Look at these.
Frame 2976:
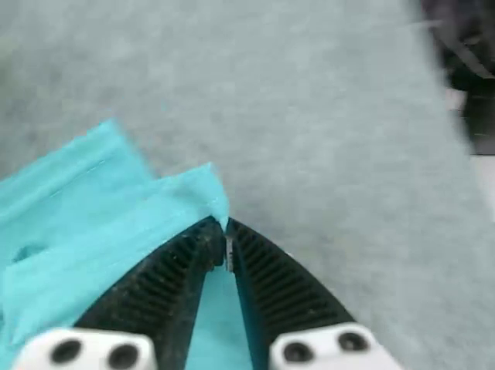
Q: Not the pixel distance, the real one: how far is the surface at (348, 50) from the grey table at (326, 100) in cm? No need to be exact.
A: 4 cm
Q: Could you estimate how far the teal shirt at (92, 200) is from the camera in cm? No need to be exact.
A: 19 cm
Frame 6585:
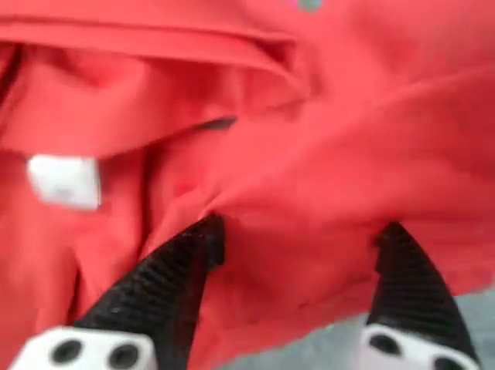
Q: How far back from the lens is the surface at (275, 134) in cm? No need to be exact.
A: 12 cm
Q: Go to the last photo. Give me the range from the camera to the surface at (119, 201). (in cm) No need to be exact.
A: 14 cm
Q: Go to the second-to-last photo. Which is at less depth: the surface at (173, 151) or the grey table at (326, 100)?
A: The surface at (173, 151)
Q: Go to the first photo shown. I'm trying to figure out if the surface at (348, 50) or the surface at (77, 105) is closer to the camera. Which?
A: The surface at (77, 105)
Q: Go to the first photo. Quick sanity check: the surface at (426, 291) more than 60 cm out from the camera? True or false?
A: False
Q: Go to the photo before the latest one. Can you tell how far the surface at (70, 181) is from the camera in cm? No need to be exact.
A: 19 cm
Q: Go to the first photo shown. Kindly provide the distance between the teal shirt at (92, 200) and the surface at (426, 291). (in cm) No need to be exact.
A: 29 cm
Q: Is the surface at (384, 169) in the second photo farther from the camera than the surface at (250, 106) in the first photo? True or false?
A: False
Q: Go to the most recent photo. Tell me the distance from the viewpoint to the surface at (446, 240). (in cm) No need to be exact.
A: 13 cm
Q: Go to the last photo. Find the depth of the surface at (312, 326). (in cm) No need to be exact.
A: 14 cm
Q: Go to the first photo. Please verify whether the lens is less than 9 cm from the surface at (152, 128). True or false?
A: False
